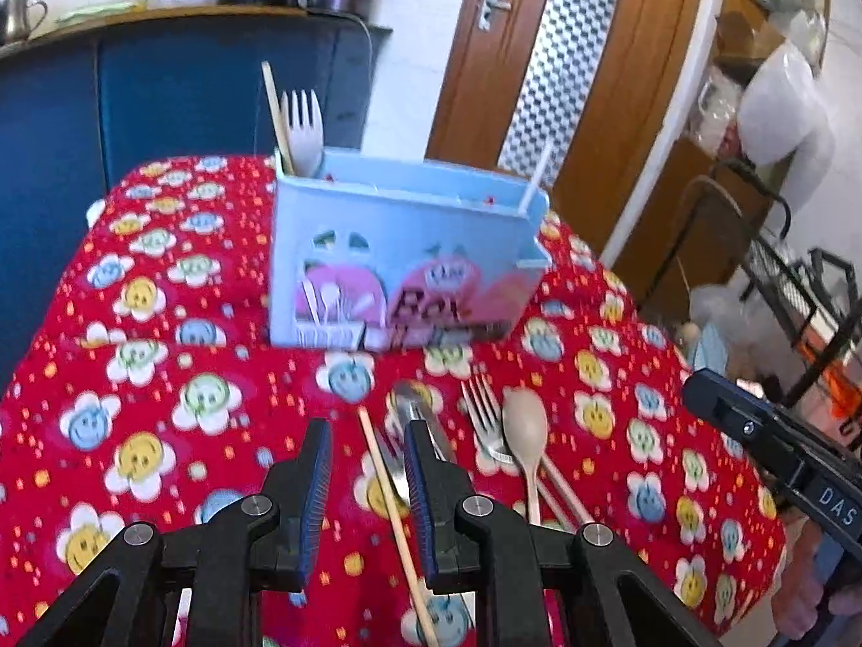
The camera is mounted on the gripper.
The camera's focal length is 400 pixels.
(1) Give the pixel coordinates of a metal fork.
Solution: <486, 409>
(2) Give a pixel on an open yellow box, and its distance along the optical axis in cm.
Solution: No open yellow box in view
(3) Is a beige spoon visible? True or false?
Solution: True
